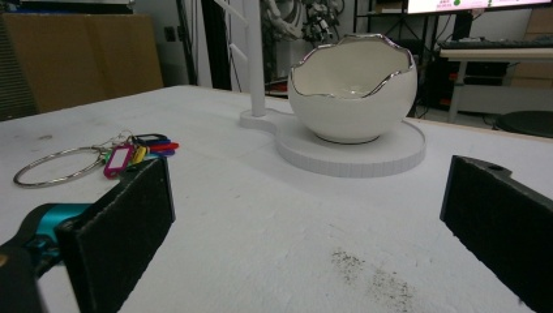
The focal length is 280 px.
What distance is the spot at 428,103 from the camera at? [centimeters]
Roughly 222.9 cm.
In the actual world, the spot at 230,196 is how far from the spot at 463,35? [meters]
Roughly 1.775 m.
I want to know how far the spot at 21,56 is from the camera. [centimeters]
Roughly 112.5 cm.
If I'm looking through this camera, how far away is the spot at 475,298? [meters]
Roughly 0.144 m.
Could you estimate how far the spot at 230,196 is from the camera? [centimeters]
Roughly 24.4 cm.
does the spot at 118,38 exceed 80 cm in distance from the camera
Yes.
